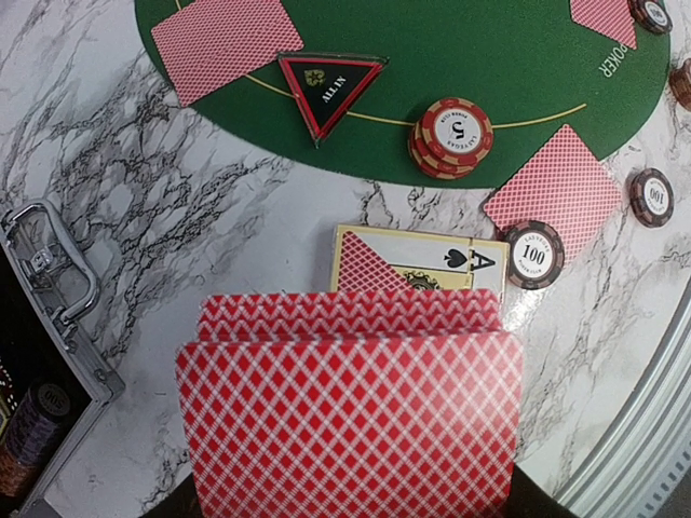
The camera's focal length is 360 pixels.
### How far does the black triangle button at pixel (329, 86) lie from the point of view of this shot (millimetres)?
About 196 millimetres.

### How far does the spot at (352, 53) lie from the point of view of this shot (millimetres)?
About 200 millimetres.

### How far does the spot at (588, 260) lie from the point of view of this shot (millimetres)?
About 197 millimetres.

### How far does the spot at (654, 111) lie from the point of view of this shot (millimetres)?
About 195 millimetres.

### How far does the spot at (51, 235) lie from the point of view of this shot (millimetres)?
About 208 millimetres.

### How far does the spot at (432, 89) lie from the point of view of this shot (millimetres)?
About 199 millimetres.

